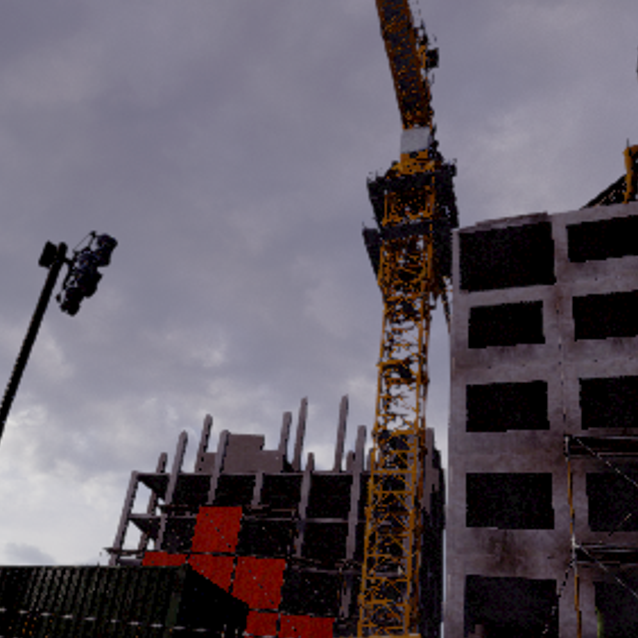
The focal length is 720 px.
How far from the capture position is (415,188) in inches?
2184

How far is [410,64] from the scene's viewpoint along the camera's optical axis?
55.8 metres

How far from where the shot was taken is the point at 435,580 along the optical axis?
203 feet

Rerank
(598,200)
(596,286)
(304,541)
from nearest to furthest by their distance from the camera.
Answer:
(596,286) → (598,200) → (304,541)

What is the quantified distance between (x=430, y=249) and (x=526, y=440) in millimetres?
23395

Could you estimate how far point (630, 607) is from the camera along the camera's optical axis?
28.2m

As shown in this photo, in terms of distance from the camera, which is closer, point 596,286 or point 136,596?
point 136,596

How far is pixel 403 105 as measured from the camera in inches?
2328

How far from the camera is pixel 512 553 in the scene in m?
26.3

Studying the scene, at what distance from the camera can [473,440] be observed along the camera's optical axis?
29.4 meters

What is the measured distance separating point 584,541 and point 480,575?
3.59 metres

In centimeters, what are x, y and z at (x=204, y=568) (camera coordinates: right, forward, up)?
(-864, 5245, -1898)

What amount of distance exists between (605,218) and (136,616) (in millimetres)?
28331

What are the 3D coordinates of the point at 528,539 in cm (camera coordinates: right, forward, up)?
(719, 2652, -790)

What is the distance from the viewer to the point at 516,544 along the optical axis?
1044 inches

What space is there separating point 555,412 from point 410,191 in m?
29.3

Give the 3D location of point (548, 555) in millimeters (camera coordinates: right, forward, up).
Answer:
(7738, 26034, -8283)

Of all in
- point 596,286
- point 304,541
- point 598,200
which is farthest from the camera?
point 304,541

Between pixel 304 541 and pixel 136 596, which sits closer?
pixel 136 596

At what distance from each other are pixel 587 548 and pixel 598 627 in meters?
2.58

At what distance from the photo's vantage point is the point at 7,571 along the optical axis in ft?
47.7

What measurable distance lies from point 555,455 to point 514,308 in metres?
7.97

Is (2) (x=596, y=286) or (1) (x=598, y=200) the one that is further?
(1) (x=598, y=200)
